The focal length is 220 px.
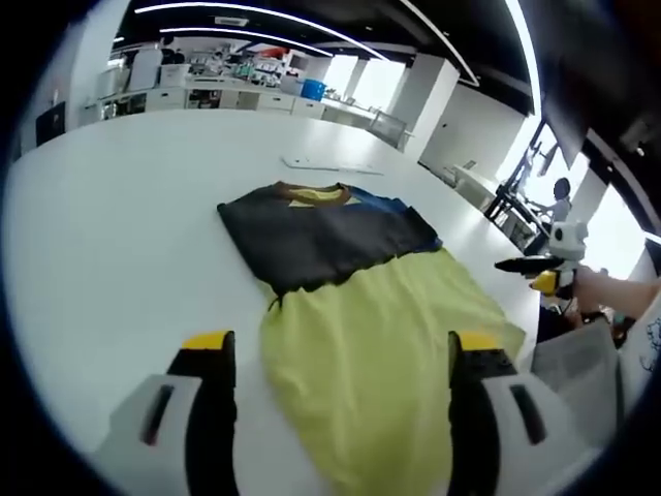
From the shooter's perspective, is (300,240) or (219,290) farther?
(300,240)

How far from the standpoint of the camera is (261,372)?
13.5 cm

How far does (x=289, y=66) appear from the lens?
3.80m

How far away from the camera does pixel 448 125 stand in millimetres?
4267

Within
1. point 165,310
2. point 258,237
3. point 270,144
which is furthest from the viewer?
point 270,144

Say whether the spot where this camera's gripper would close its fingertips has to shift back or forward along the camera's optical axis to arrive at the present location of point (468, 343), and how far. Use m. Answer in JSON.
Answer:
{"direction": "back", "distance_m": 0.045}

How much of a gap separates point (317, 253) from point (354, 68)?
23.890 feet

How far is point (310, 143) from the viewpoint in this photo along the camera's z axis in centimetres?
58.3

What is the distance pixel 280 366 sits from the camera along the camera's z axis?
5.24 inches

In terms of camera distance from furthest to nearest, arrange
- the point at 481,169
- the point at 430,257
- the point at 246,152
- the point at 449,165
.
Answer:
the point at 449,165, the point at 481,169, the point at 246,152, the point at 430,257

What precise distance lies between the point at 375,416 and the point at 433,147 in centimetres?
563.6

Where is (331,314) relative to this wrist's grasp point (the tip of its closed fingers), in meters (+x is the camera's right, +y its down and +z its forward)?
(-0.005, 0.012, 0.057)

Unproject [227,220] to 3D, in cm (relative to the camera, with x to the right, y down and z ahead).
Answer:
(-13.4, -2.6, 23.5)

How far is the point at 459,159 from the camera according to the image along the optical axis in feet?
14.10

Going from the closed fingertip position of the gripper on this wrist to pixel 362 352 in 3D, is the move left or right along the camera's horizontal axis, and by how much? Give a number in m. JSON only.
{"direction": "right", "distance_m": 0.021}

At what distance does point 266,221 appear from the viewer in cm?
25.6

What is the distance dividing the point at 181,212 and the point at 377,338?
267 millimetres

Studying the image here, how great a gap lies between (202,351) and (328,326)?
112 millimetres

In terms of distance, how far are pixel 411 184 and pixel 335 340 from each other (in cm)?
56.9

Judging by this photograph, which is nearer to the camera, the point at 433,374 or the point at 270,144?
the point at 433,374

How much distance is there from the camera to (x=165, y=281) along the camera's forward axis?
0.15 m

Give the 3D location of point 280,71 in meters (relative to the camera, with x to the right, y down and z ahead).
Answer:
(-1.566, -4.452, 4.259)

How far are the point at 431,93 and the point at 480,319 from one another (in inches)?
184.23

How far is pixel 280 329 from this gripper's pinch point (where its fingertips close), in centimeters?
5.8

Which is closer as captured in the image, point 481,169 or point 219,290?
point 219,290

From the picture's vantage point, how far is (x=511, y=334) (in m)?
0.25

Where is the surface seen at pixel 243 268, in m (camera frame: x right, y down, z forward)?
(-0.096, 0.026, 0.201)
